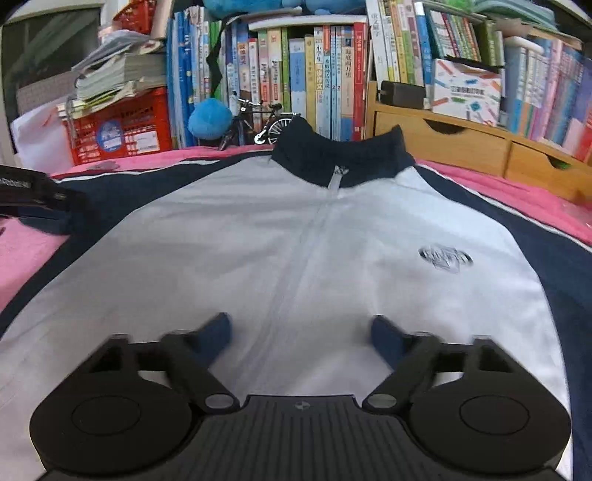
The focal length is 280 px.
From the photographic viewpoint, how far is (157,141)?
46.2 centimetres

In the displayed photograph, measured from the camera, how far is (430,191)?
10.50 inches

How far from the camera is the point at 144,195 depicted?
0.938 feet

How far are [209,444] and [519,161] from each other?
20.64 inches

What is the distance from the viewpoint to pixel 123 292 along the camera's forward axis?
0.168m

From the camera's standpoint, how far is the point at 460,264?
18.7 cm

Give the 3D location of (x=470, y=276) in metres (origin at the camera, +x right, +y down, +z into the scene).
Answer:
(0.122, 0.015, 0.175)

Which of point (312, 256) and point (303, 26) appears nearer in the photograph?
point (312, 256)

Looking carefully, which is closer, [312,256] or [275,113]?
[312,256]

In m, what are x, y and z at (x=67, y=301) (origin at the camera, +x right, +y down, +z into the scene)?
(-0.181, 0.035, 0.155)

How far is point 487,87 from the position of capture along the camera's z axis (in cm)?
30.2

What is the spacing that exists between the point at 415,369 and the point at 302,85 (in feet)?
1.589

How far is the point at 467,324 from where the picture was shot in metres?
0.144

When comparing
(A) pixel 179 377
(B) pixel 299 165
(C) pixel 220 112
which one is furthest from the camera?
(C) pixel 220 112

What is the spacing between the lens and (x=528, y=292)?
0.153 m

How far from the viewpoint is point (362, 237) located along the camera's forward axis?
217mm

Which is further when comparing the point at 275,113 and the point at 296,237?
the point at 275,113

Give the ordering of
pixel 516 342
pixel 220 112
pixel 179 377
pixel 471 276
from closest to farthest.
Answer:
pixel 179 377, pixel 516 342, pixel 471 276, pixel 220 112

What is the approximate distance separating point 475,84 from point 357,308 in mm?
407

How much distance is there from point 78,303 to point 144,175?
0.267m

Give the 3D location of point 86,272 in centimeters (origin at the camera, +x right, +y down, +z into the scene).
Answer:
(-18.3, 1.3, 18.3)

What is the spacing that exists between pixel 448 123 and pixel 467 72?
9.7cm

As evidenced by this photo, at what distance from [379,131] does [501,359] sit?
1.313 ft
